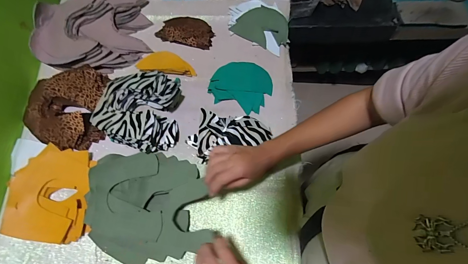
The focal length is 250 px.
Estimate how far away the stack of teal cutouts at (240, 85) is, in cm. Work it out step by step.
Edge pixels: (207, 88), (272, 88)
Real size ≈ 15.5 cm
Size in pixels = 272 − 207 = 65 px
Depth = focal length × real size ÷ size in pixels = 250 × 15.5 ÷ 65 = 59.6 cm
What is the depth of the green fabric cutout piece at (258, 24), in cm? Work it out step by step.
Edge pixels: (228, 25), (288, 25)
Real size ≈ 15.2 cm
Size in pixels = 288 − 228 = 60 px
Depth = focal length × real size ÷ size in pixels = 250 × 15.2 ÷ 60 = 63.3 cm
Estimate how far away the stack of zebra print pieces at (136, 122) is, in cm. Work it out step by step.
Edge pixels: (90, 121), (176, 122)
Real size ≈ 18.8 cm
Size in pixels = √((176 − 90)² + (122 − 121)²) = 86 px
Depth = focal length × real size ÷ size in pixels = 250 × 18.8 ÷ 86 = 54.7 cm
